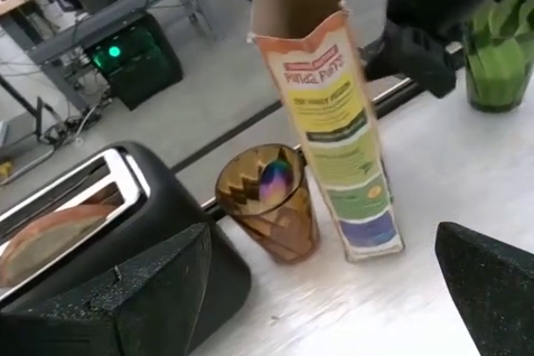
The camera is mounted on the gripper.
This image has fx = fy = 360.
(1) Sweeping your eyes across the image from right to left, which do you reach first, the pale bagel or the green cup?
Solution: the green cup
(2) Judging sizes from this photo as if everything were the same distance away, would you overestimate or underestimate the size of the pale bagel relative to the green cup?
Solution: overestimate
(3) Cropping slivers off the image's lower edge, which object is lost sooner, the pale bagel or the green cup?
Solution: the pale bagel
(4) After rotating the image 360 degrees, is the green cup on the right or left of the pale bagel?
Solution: right
